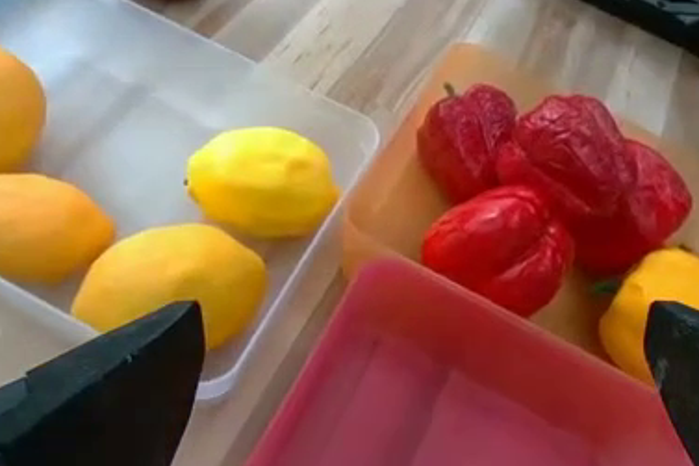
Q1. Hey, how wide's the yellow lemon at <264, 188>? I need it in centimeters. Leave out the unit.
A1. 8.1

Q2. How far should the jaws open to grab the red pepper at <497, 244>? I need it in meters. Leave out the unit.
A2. 0.072

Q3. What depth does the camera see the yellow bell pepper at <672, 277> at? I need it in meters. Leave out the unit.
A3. 0.342

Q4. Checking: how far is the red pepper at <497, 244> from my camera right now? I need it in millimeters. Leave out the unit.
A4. 320

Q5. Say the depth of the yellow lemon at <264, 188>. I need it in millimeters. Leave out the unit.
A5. 325

